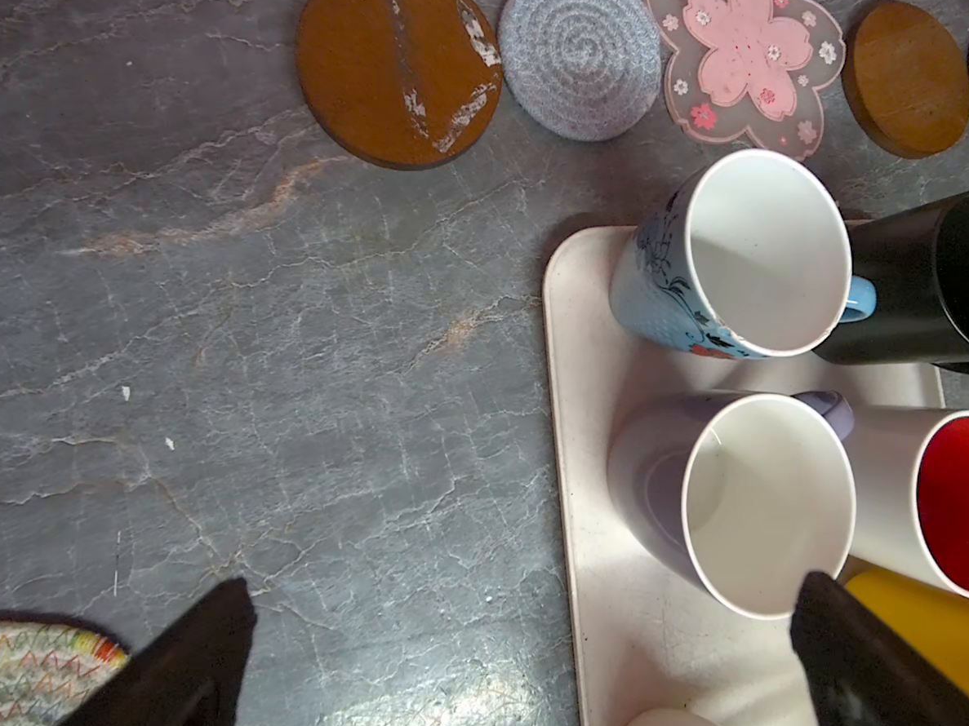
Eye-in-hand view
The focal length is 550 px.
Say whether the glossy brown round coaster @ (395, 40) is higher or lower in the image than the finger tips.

higher

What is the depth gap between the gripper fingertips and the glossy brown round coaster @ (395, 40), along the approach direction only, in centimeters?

around 26.1 centimeters

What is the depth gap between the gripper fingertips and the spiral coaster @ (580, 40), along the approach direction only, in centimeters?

around 30.0 centimeters

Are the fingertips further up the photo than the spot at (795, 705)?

yep

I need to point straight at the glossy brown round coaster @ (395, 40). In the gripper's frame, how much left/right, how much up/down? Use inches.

left 2.7 inches, up 2.7 inches

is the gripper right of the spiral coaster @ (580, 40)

nope

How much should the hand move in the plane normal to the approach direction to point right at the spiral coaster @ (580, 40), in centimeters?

right 3.5 centimeters, up 6.5 centimeters

